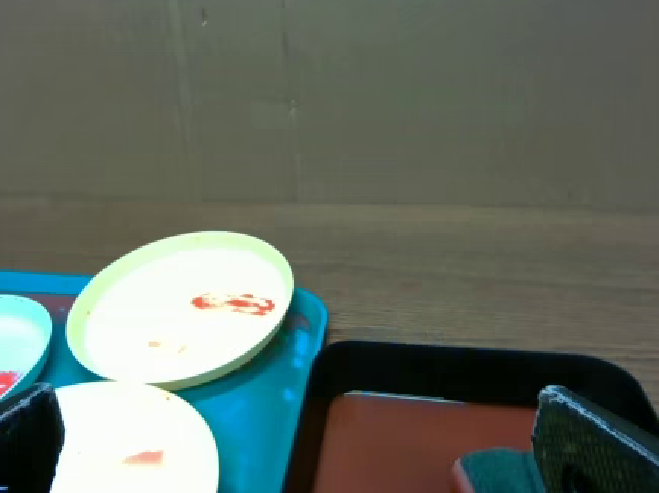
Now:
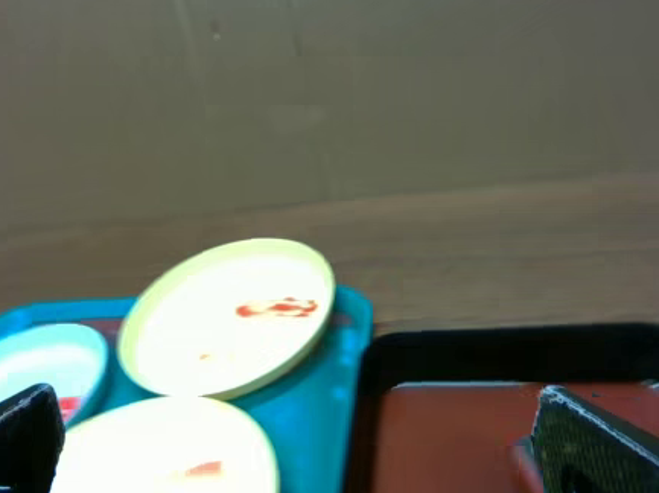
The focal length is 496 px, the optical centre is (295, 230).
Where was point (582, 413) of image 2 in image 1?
on the gripper
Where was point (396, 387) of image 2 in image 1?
[344, 394]
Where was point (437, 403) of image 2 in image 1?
[383, 414]
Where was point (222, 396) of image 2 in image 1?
[170, 386]
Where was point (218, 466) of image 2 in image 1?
[159, 456]
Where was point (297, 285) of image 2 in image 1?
[256, 282]
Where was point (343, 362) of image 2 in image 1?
[294, 365]
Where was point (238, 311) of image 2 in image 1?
[194, 301]
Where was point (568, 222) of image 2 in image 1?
[523, 253]
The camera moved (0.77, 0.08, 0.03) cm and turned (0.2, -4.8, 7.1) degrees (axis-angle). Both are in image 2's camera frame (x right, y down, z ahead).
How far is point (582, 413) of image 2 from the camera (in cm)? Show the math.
In image 1: it moves with the camera, so can't triangulate
Depth ≈ 8.0 cm
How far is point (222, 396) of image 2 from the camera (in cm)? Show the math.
In image 1: (170, 386)
Lens distortion: small
Without the rotation = (170, 386) rotated by (-0.2, 4.8, -7.1) degrees = (233, 397)
Parallax in x = 233 - 222 = 11 px
Pixels from centre = 233 - 295 = -62 px
Depth = (focal length · move right - pixels from centre · move ahead) / parallax = (496 · 0.77 - (-62) · 0.03) / 11 = (381.92 - (-1.86)) / 11 = 383.78 / 11 = 34.9 cm
